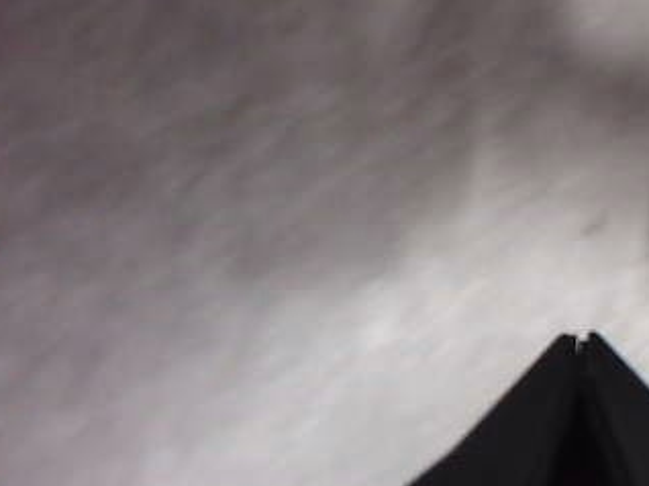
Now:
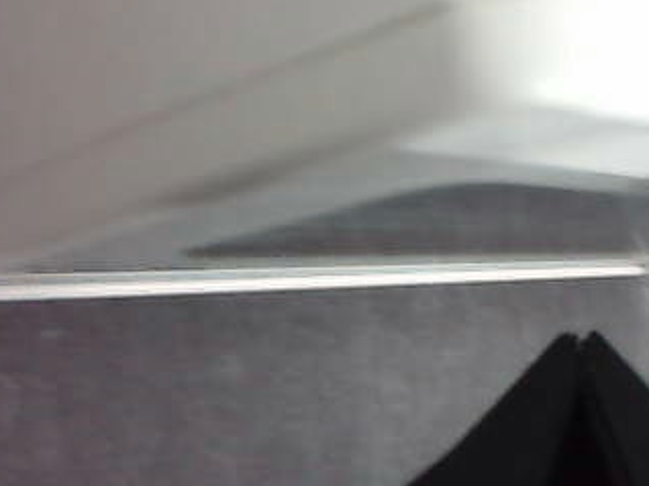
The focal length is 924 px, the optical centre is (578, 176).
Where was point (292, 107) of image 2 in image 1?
out of view
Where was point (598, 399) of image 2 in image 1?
on the gripper
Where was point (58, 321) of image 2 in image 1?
out of view
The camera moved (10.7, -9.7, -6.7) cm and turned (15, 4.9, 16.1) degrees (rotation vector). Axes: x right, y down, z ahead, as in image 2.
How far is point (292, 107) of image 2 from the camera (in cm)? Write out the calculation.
Match in image 1: out of view, so can't triangulate
Depth ~ 11.9 cm
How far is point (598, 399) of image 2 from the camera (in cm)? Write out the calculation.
Match in image 1: it moves with the camera, so can't triangulate
Depth ~ 10.8 cm
